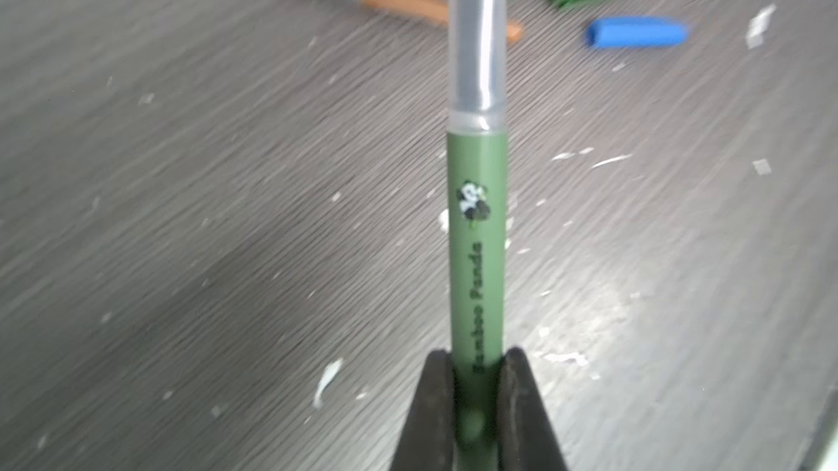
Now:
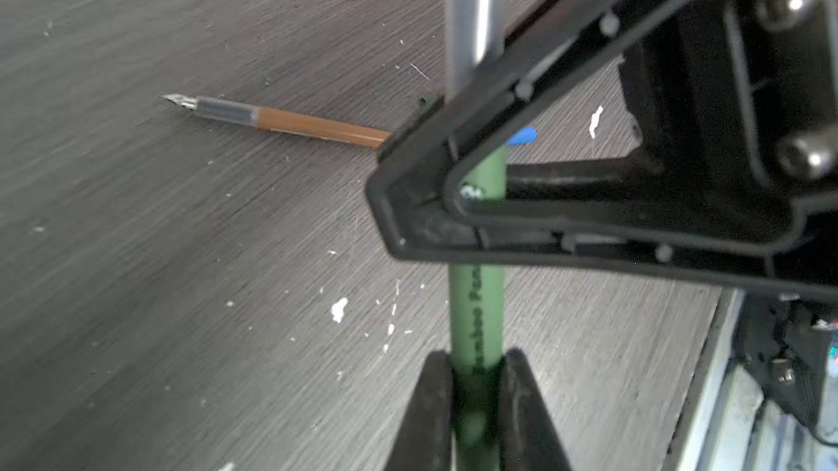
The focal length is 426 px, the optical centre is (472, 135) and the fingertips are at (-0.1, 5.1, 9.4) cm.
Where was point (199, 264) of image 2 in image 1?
[304, 152]
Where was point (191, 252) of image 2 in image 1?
[297, 138]
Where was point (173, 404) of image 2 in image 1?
[282, 292]
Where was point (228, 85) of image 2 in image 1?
out of view
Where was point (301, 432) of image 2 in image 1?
[408, 340]
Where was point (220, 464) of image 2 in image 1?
[329, 359]
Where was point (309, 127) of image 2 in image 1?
[417, 8]
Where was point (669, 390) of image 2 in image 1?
[826, 358]
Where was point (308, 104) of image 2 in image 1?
out of view
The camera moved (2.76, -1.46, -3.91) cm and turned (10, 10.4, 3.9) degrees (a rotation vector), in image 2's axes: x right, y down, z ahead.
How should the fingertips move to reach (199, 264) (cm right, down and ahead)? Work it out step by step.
In image 1: (304, 152)
Lens distortion: small, but non-square pixels can throw off triangulation
Depth: about 20.1 cm
Right of the camera: about -13.0 cm
Down from the camera: about 5.8 cm
From the fingertips = (right, down, depth) - fingertips = (-13.0, 5.8, 20.1) - (-0.1, 5.1, 9.4) = (-12.9, 0.7, 10.7) cm
Between the fingers? no
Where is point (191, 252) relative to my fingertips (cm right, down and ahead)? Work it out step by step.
In image 1: (297, 138)
Lens distortion: small, but non-square pixels can throw off triangulation
Depth: about 20.2 cm
Right of the camera: about -13.4 cm
Down from the camera: about 5.2 cm
From the fingertips = (right, down, depth) - fingertips = (-13.4, 5.2, 20.2) - (-0.1, 5.1, 9.4) = (-13.3, 0.1, 10.8) cm
Between the fingers? no
